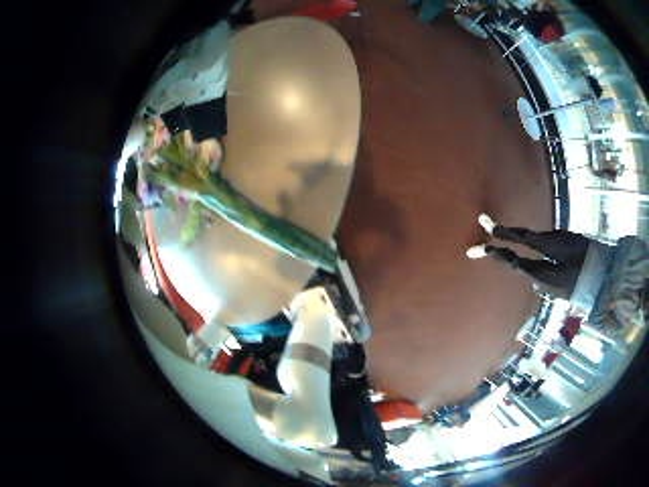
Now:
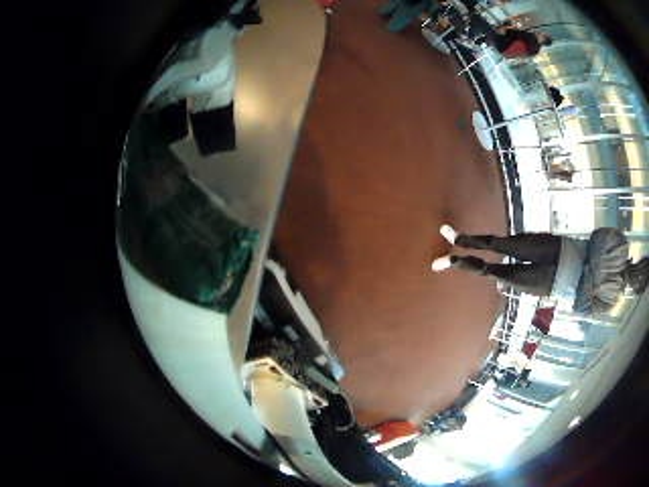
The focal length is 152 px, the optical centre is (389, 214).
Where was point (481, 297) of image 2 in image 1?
[514, 293]
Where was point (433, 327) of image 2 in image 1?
[460, 313]
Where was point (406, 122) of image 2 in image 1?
[447, 112]
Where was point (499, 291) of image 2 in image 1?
[535, 291]
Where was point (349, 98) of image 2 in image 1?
[391, 93]
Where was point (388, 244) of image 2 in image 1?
[426, 227]
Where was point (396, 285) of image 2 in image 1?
[430, 265]
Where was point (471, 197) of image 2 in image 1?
[514, 188]
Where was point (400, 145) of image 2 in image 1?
[441, 134]
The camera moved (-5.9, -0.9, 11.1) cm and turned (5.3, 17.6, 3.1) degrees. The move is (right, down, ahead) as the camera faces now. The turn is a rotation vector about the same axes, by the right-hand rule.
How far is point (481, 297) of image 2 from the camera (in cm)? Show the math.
In image 1: (514, 293)
Lens distortion: too large to triangulate
Estimated depth: about 173.6 cm
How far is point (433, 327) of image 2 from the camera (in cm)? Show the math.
In image 1: (460, 313)
Lens distortion: too large to triangulate
Estimated depth: about 126.4 cm
